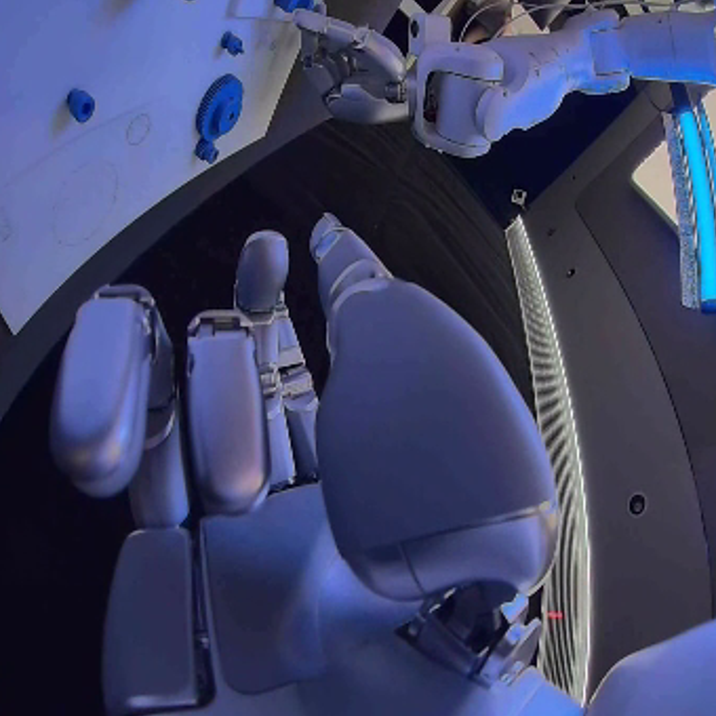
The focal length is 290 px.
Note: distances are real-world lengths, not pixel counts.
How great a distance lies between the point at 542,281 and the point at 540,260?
23.2cm

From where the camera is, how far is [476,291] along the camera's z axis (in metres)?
1.58

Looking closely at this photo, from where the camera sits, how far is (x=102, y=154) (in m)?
0.12

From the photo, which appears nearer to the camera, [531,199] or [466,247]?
[466,247]

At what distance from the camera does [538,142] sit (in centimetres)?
212.4

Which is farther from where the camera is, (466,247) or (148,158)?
(466,247)

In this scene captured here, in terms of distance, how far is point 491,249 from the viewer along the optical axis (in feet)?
6.88

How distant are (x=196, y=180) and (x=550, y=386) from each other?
1797mm

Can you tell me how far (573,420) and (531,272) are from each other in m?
1.20

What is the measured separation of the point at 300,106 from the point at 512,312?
1876 mm

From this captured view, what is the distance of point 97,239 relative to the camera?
16.9 centimetres

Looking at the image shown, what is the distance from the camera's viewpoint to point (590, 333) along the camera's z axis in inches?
53.59

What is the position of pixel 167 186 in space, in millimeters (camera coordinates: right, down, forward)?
(-196, -137, 227)

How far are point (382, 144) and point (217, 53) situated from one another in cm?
167.5

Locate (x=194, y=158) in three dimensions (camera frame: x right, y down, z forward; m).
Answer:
(-0.176, -0.169, 0.242)

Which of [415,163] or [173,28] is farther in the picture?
[415,163]

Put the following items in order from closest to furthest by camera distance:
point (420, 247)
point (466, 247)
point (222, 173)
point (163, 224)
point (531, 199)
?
1. point (163, 224)
2. point (222, 173)
3. point (420, 247)
4. point (466, 247)
5. point (531, 199)

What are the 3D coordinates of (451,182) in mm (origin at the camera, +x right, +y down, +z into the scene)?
(810, -1172, 2135)

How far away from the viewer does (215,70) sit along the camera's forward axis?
0.583 feet

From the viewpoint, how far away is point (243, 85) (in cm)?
22.9

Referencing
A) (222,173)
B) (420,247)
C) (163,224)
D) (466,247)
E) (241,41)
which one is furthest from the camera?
(466,247)

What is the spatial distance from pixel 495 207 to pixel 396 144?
1.33 m

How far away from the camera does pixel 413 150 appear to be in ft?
6.17
